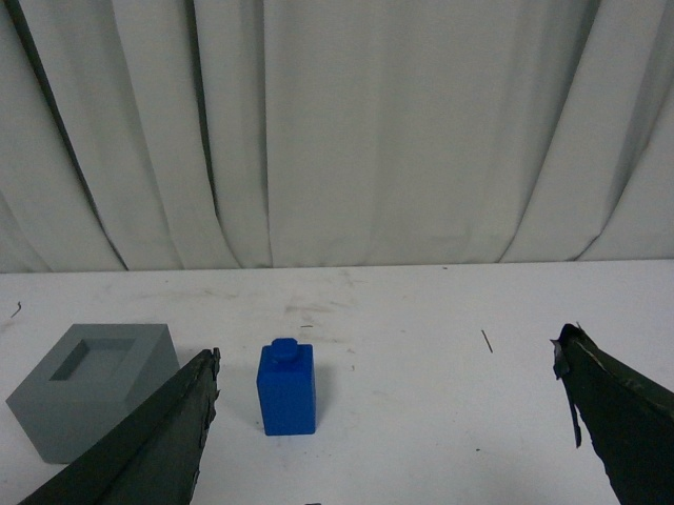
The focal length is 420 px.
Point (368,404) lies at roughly 40.5 centimeters from the camera.
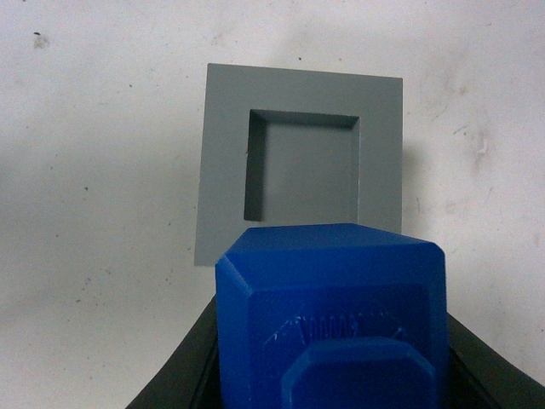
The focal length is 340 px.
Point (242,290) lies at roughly 6.2 centimeters from the camera.
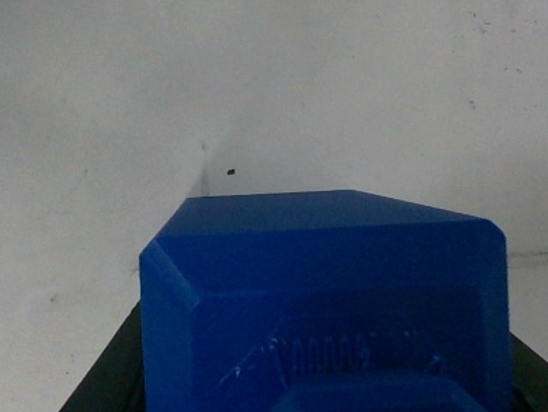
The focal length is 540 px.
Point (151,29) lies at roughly 13.1 centimeters from the camera.
